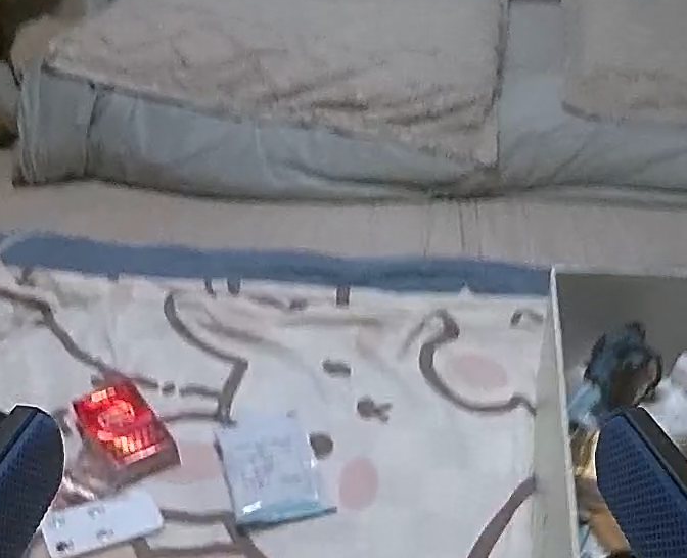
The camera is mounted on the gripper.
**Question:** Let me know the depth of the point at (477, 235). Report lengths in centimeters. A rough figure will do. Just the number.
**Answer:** 75

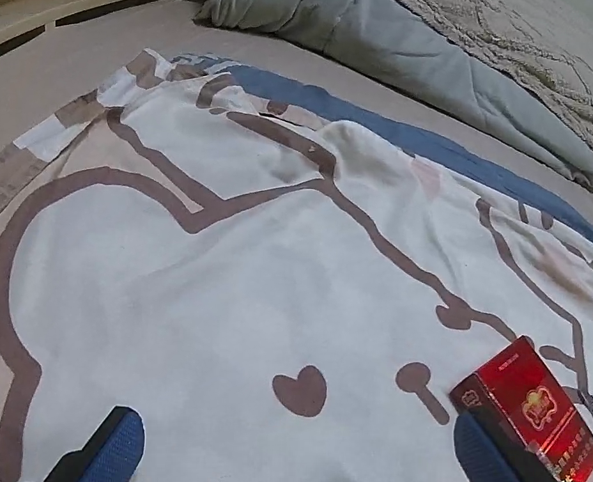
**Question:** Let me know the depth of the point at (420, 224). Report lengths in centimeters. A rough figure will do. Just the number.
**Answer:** 25

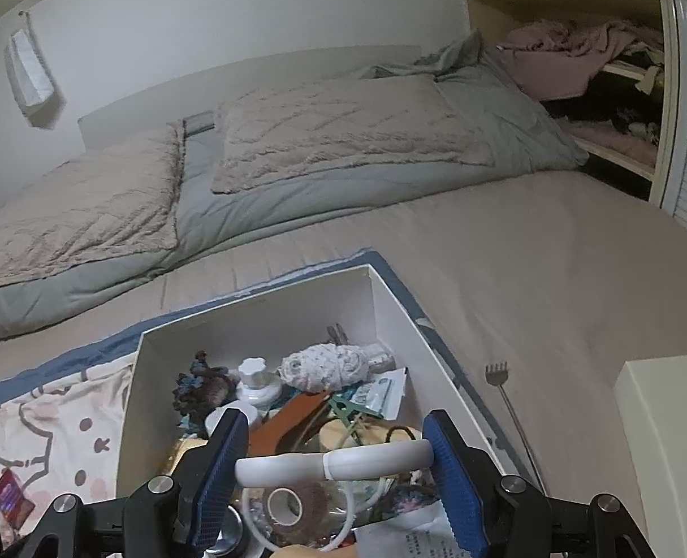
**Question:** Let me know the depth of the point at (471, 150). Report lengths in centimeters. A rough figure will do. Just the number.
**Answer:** 79

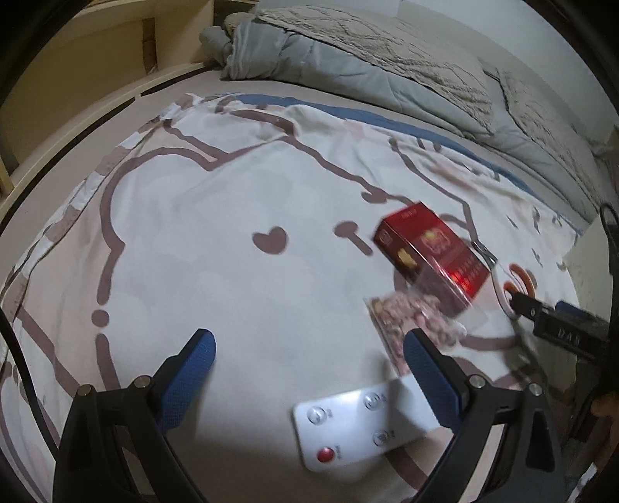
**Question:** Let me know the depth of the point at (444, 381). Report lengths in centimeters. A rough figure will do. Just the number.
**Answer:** 7

